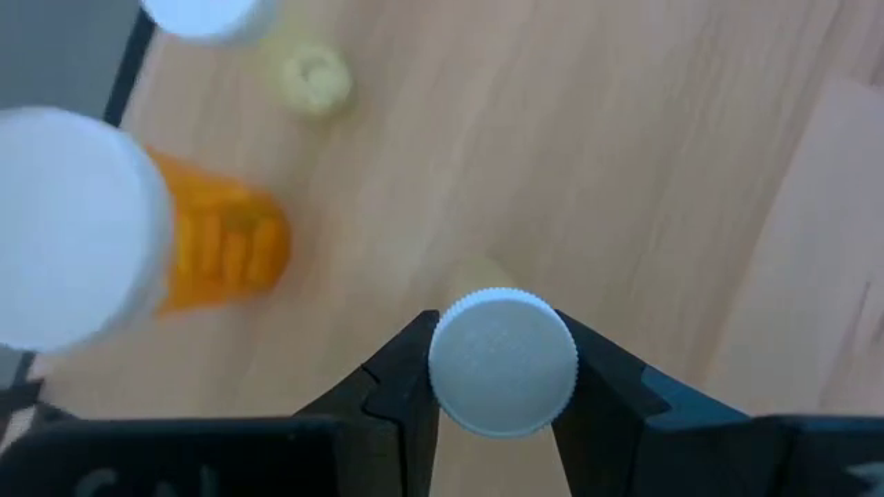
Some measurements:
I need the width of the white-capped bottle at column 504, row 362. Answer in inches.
Approx. 1.1 in
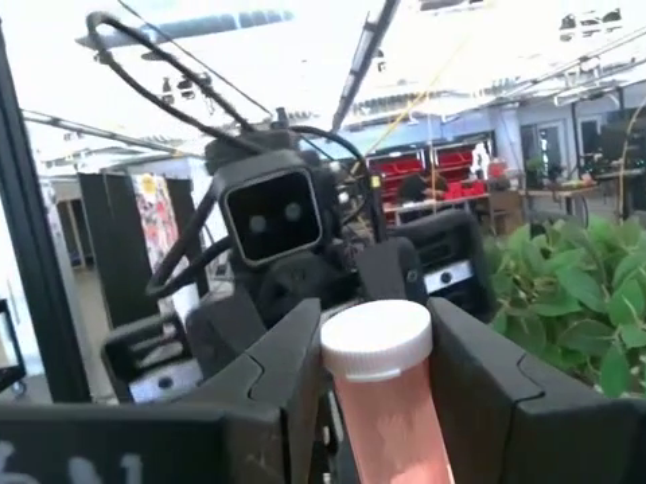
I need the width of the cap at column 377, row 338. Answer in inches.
Approx. 0.9 in
